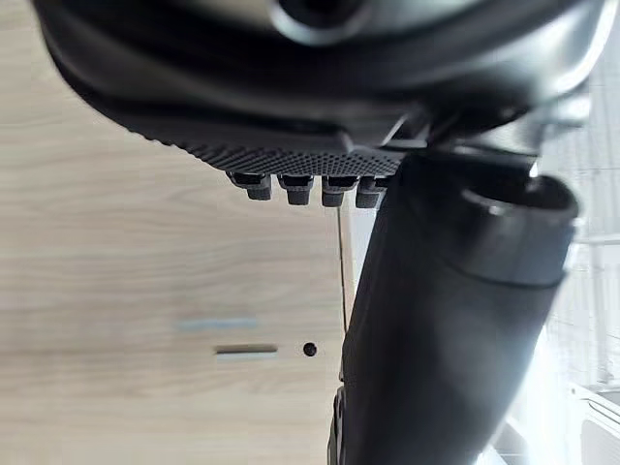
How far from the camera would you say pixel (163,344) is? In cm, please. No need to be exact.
48 centimeters

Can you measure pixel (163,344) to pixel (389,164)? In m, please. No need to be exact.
0.53 meters

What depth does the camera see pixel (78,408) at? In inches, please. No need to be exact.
19 inches

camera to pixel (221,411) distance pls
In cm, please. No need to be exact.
47 centimeters

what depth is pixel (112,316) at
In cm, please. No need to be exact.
49 centimeters

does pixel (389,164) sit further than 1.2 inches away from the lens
Yes

